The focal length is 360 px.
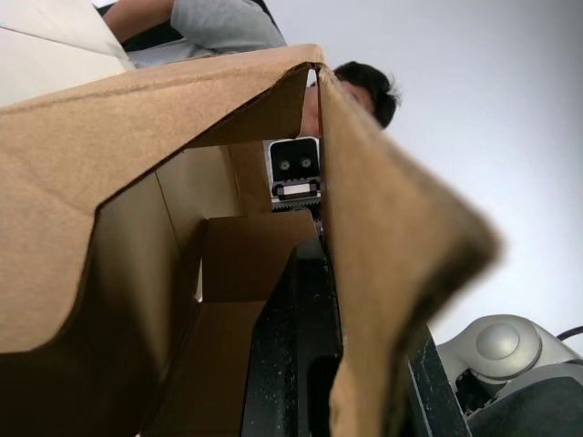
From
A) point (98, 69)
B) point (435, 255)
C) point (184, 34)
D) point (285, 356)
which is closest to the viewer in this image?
point (435, 255)

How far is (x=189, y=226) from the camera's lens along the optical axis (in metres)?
0.131

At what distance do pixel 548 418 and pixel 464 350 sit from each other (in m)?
0.087

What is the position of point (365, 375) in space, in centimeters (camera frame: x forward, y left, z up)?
(5.6, -1.2, -2.5)

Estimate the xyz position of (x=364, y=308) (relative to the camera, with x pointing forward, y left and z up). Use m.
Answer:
(0.060, -0.012, -0.015)

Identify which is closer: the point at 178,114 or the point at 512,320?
the point at 178,114

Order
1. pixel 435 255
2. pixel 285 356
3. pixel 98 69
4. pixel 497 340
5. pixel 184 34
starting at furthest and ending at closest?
1. pixel 184 34
2. pixel 98 69
3. pixel 497 340
4. pixel 285 356
5. pixel 435 255

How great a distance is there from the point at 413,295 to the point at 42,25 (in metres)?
0.499

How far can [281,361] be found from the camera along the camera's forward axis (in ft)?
0.199

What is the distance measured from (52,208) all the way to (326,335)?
0.173 feet

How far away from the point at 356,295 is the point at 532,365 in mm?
285

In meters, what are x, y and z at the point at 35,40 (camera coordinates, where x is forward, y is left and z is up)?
(0.360, 0.261, 0.180)

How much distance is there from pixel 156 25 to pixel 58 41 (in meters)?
0.470

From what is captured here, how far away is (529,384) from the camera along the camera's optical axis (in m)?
0.248

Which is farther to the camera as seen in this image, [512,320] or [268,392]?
[512,320]

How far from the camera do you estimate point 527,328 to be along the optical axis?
11.51 inches

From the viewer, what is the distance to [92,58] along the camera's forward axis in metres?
0.469

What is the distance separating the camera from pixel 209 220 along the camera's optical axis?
0.149 metres

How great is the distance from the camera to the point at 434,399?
0.195 ft

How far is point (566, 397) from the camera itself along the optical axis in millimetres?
225

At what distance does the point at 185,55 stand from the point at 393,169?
2.953 ft

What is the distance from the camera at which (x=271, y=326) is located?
6.4cm
